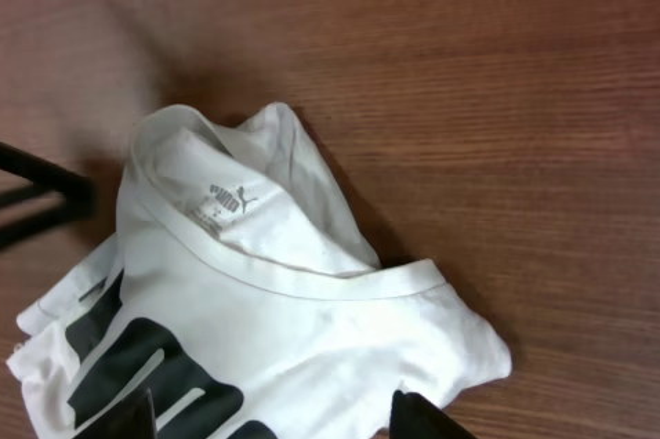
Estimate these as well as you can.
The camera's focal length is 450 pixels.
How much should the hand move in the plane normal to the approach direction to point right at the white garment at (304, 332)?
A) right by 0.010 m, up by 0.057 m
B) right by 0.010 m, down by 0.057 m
B
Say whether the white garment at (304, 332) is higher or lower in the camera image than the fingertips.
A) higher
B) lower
A
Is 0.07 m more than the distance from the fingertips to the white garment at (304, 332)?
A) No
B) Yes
A
